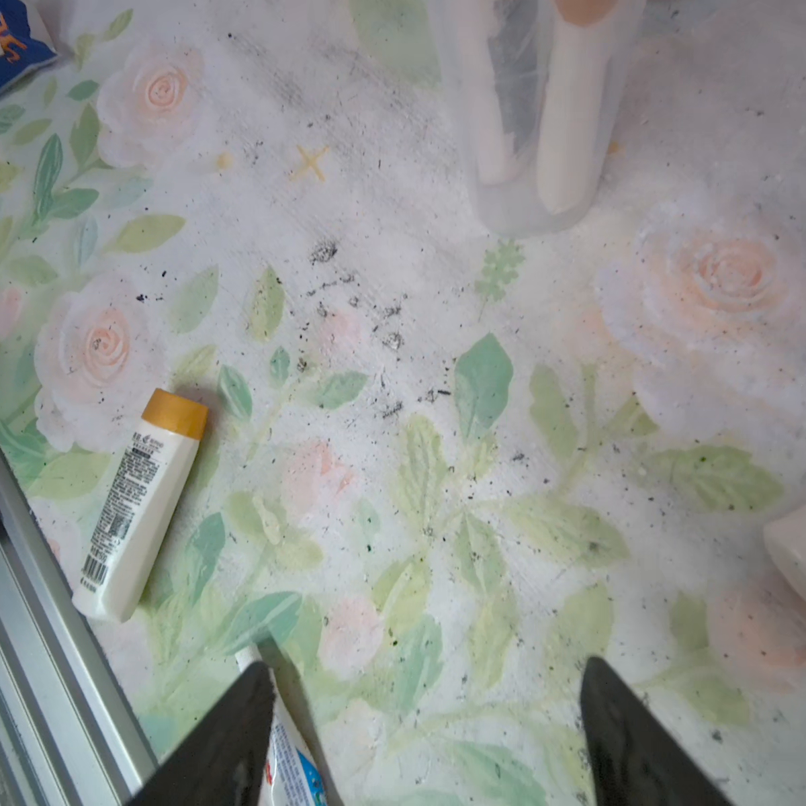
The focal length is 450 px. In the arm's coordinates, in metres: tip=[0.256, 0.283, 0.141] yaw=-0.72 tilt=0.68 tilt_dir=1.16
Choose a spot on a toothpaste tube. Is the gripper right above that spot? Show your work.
Toothpaste tube: at (295, 760)
Going straight down, the gripper lands at: (489, 581)
Offset right in the image ≈ -0.093 m
Offset up in the image ≈ -0.079 m
Image right, in the arm's axes = (cos(yaw), sin(yaw)) = (cos(-0.72), sin(-0.72)) = (0.752, -0.659)
Image up, in the arm's axes = (-sin(yaw), cos(yaw)) = (0.659, 0.752)
Move = offset right × image right + offset up × image up = -0.093 × (0.752, -0.659) + (-0.079) × (0.659, 0.752) = (-0.122, 0.002) m
Target = tip + move = (0.256, 0.283) + (-0.122, 0.002) = (0.134, 0.285) m
Length of the move = √((-0.122)² + 0.002²) = 0.122 m
Lined up (within 0.02 m)? 0.122 ≥ 0.02, so no
